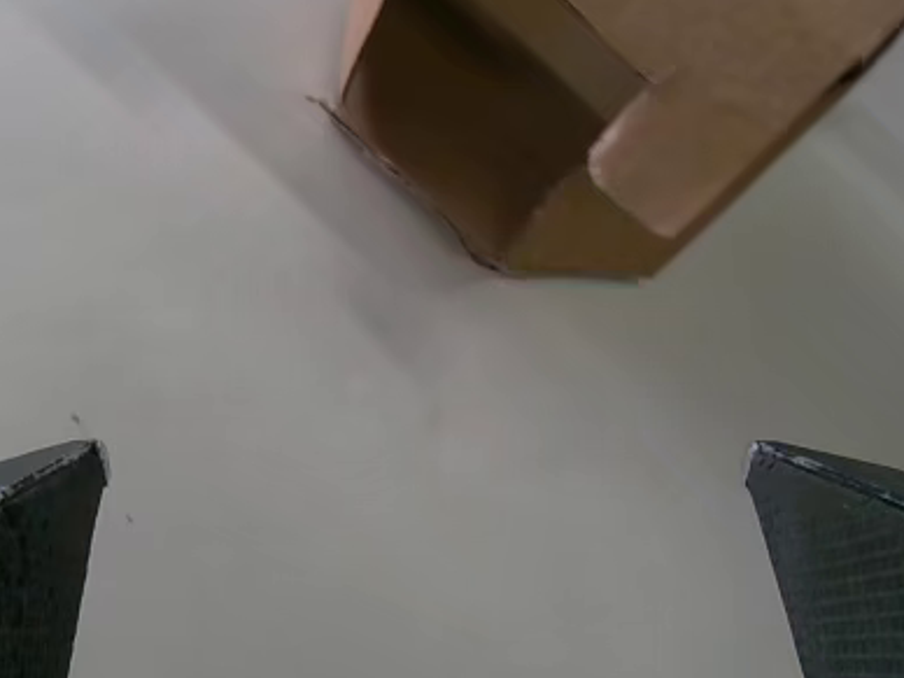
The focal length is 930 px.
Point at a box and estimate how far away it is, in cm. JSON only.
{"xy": [597, 29], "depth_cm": 15.5}
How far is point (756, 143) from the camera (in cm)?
15.8
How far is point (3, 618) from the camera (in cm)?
7.2
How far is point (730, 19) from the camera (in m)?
0.157
